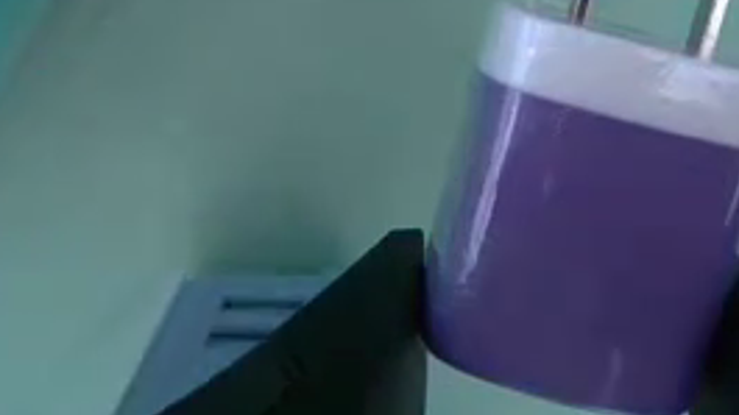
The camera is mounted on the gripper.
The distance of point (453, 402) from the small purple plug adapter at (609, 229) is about 7.7 cm.
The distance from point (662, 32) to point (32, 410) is 11.3 cm.
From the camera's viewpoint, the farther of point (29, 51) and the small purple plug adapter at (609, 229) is point (29, 51).
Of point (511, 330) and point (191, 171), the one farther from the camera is point (191, 171).
